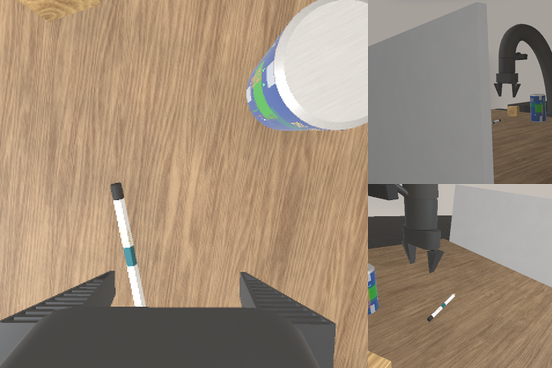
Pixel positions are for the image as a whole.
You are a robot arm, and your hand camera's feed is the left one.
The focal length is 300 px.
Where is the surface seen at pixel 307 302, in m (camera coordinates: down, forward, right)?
(0.115, 0.294, 0.120)

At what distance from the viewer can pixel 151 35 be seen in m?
0.263

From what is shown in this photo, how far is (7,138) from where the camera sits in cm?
29.0

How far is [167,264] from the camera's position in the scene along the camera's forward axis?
0.980ft

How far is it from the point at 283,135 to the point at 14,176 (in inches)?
10.03

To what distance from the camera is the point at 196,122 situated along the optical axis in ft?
0.894

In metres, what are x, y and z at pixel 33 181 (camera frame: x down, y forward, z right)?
(-0.003, 0.295, -0.141)

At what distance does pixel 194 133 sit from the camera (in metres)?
0.274

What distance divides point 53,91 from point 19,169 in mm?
81

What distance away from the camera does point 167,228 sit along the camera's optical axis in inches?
11.51

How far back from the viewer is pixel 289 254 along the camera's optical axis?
0.287 meters

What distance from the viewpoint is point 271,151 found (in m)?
0.271
